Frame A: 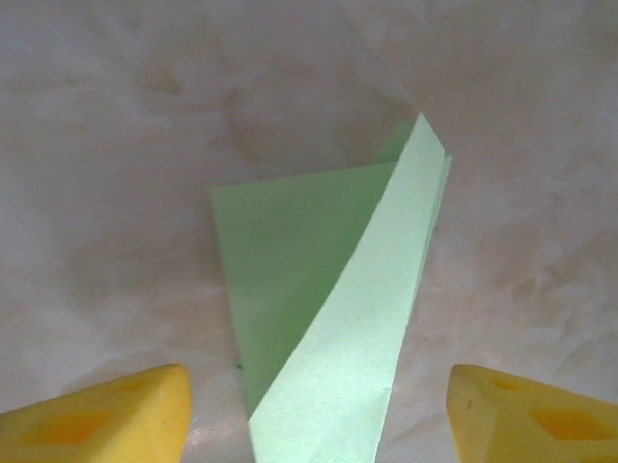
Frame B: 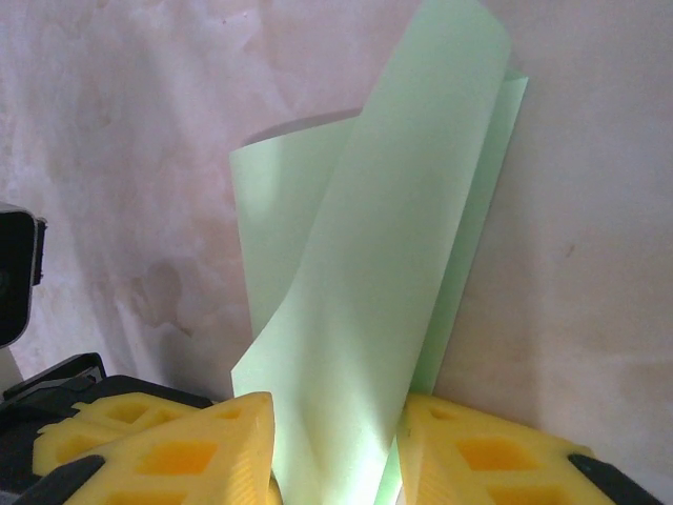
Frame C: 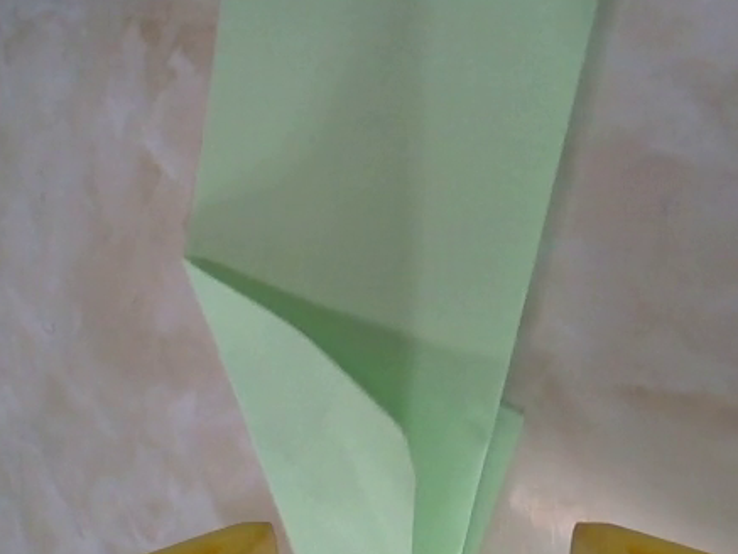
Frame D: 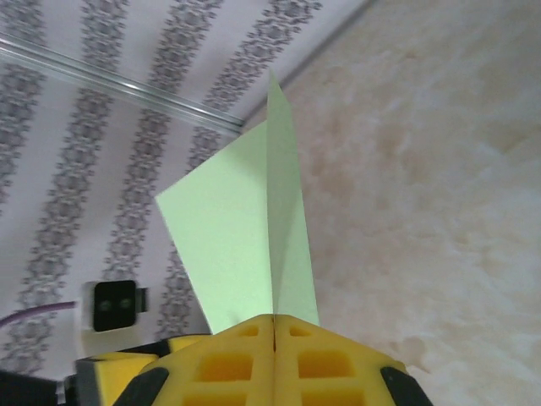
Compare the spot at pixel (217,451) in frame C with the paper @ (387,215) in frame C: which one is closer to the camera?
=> the paper @ (387,215) in frame C
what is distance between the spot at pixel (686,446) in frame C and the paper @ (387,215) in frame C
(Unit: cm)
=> around 7.3 centimeters
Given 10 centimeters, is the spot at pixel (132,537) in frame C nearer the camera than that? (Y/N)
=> N
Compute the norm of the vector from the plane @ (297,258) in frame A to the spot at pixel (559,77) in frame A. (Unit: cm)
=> around 10.5 centimeters
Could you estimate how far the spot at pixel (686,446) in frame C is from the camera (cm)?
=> around 10.5 centimeters
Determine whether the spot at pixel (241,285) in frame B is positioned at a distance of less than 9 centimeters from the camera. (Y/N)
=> N
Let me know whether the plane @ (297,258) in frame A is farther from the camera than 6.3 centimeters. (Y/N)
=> Y
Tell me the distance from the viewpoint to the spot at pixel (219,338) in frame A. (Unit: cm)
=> around 13.5 centimeters
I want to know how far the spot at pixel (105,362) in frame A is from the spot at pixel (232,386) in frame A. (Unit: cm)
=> around 4.2 centimeters
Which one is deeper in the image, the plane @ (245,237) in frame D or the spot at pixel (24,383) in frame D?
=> the spot at pixel (24,383) in frame D
